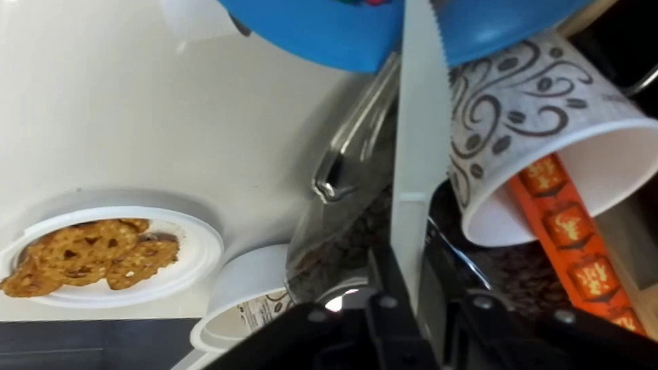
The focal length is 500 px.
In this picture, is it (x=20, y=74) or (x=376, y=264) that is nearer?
(x=376, y=264)

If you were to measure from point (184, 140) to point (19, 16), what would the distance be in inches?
4.53

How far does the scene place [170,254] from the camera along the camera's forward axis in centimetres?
39.8

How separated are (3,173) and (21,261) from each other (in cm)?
7.5

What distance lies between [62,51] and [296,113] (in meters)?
0.13

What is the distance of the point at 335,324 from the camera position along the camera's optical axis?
0.378ft

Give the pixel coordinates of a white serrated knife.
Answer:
(421, 100)

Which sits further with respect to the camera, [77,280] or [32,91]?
[77,280]

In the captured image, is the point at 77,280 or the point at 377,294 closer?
the point at 377,294

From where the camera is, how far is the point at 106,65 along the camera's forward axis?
258 mm

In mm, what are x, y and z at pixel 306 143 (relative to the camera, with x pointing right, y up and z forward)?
(-16, 29, 344)

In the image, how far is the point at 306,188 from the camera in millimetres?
392

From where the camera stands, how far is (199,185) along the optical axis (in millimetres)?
353

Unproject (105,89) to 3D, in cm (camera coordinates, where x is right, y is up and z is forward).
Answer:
(-12.1, 5.2, 27.0)

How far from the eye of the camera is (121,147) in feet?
1.00

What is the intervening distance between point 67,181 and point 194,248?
11.3 cm

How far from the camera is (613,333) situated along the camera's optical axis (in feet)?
0.28

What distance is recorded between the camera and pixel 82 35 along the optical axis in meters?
0.24
